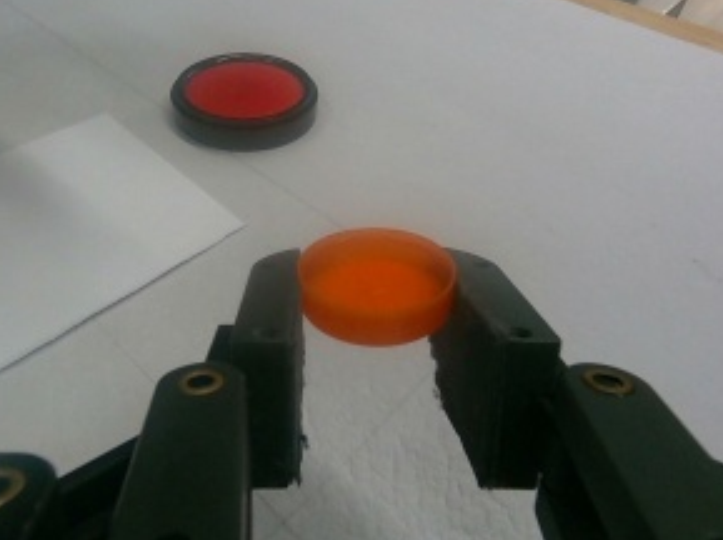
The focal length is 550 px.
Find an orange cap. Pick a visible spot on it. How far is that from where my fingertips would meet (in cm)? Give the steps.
Where the fingertips would meet: pixel (364, 296), depth ≈ 11.2 cm
Orange cap: pixel (384, 273), depth ≈ 8.5 cm
Ahead = object depth - fingertip depth = 8.5 - 11.2 = -2.7 cm
Right of the fingertips ≈ 0.1 cm
Down from the fingertips ≈ -0.5 cm
Total distance = √(ahead² + right² + down²) = √((-2.7)² + 0.1² + (-0.5)²) = 2.7 cm
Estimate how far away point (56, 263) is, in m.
0.192
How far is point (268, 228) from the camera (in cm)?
20.9
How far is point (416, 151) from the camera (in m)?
0.250
